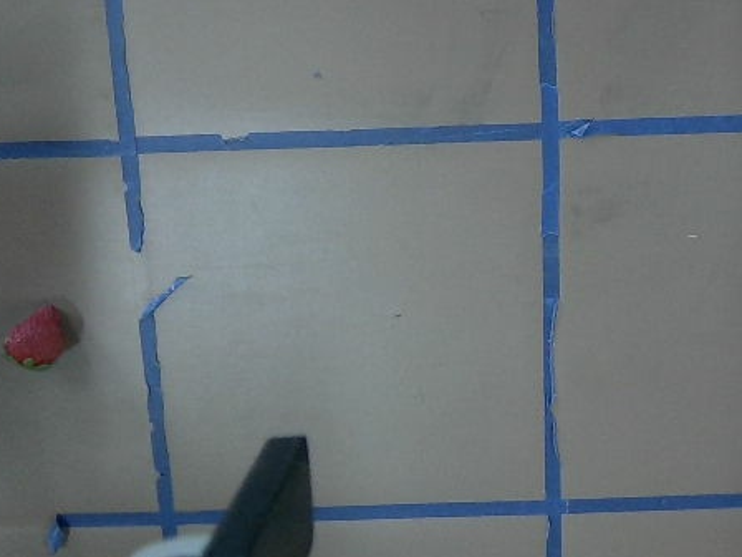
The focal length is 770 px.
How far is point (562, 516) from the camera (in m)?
0.483
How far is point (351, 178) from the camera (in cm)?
44.8
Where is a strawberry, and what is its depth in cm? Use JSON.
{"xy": [35, 343], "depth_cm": 43.7}
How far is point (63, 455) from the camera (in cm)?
47.5
